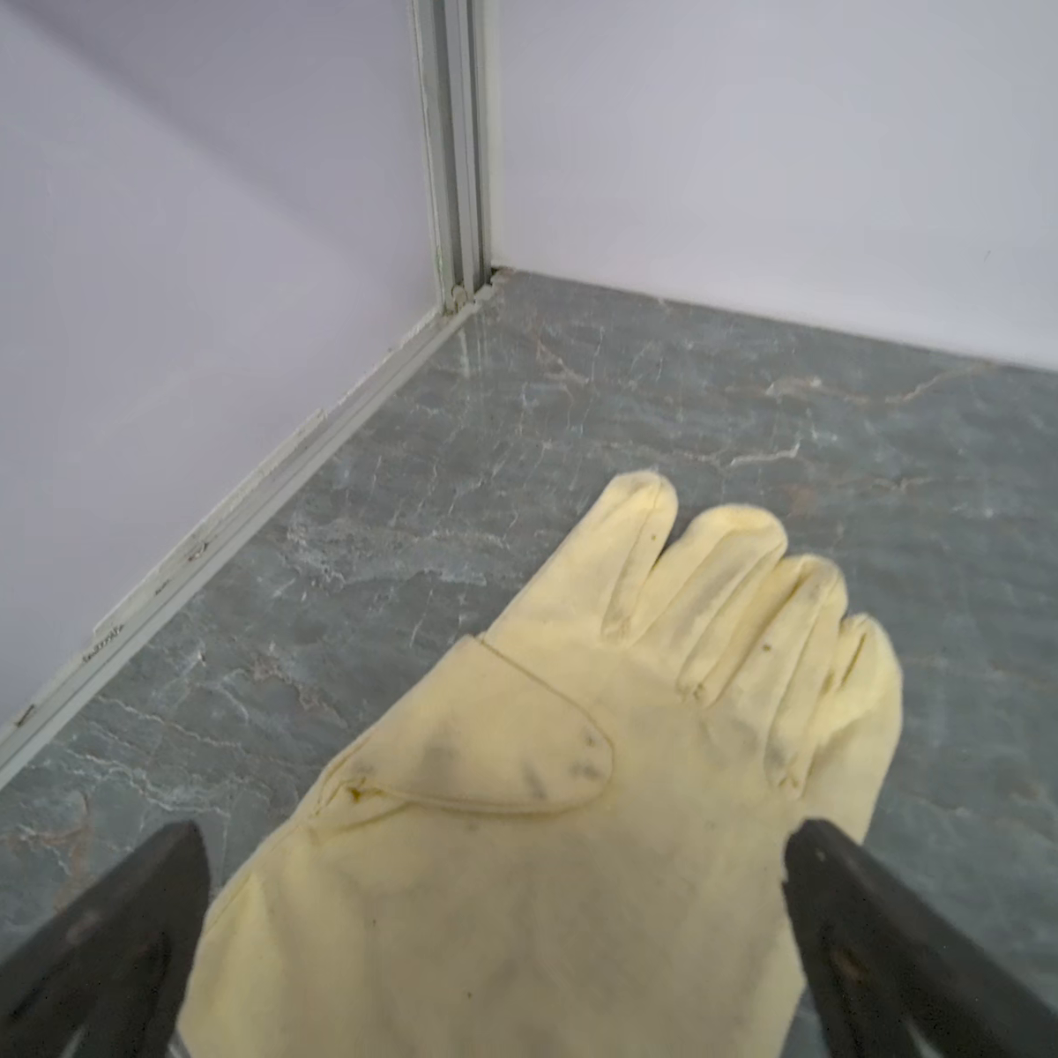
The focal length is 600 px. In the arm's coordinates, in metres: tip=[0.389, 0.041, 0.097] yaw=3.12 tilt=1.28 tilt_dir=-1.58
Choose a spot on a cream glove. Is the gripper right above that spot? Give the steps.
Cream glove: at (684, 659)
Spot straight below the gripper: (496, 985)
Offset right in the image ≈ 0.069 m
Offset up in the image ≈ 0.089 m
Image right, in the arm's axes = (cos(yaw), sin(yaw)) = (cos(3.12), sin(3.12)) = (-1.000, 0.022)
Image up, in the arm's axes = (-sin(yaw), cos(yaw)) = (-0.022, -1.000)
Move = offset right × image right + offset up × image up = 0.069 × (-1.000, 0.022) + 0.089 × (-0.022, -1.000) = (-0.071, -0.087) m
Target = tip + move = (0.389, 0.041) + (-0.071, -0.087) = (0.318, -0.046) m
Length of the move = √((-0.071)² + (-0.087)²) = 0.112 m
Lined up (within 0.02 m)? 0.112 ≥ 0.02, so no
